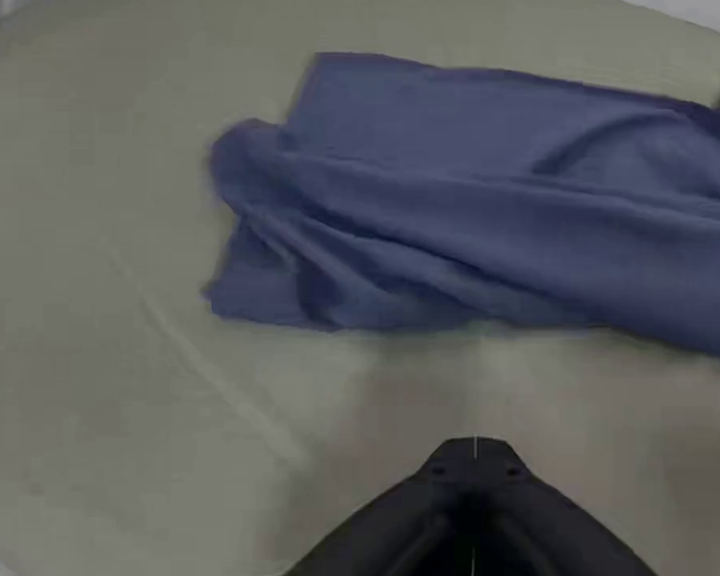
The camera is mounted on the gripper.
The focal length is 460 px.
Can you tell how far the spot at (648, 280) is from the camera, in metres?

0.220 metres.

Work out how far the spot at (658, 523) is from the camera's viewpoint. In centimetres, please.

15.9 centimetres.

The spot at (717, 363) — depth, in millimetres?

203 millimetres.

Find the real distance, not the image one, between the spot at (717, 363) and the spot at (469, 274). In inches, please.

6.2 inches.

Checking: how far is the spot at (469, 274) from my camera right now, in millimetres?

232 millimetres.

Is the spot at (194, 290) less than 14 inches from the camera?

Yep.

